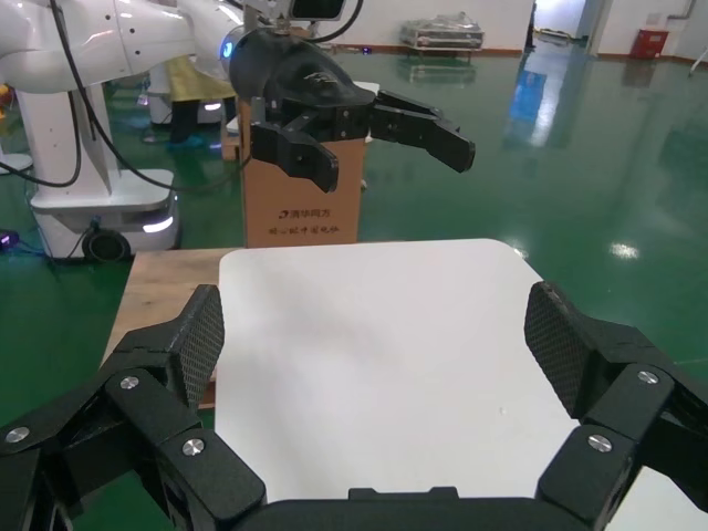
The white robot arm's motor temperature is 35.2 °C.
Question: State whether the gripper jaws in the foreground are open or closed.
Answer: Open

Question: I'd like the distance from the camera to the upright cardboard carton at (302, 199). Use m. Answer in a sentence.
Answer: Seen from the camera, the upright cardboard carton at (302, 199) lies at a depth of 1.67 m.

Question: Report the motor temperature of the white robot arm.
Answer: The white robot arm's motor temperature is 35.2 °C.

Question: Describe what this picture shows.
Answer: A black two-jawed gripper is held open over a blank white tabletop, with a white robot arm, a cardboard box and a glossy green floor beyond it.

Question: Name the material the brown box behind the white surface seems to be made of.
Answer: Cardboard

